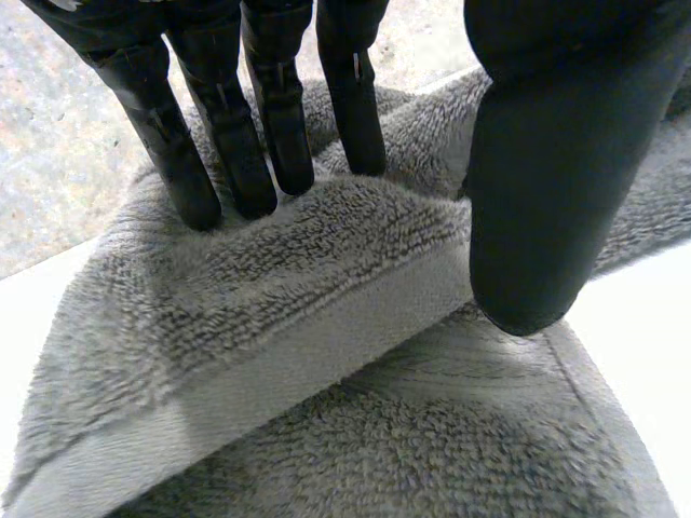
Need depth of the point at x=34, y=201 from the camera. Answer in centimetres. Roughly 54.6 centimetres from the viewpoint.
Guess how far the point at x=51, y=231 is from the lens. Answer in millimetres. It's about 564 millimetres away.
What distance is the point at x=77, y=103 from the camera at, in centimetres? Close to 53.2 centimetres.
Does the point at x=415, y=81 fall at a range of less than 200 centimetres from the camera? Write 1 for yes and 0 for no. 1
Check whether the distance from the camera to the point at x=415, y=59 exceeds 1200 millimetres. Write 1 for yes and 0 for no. 0
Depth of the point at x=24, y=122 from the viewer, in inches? The depth is 20.4 inches.
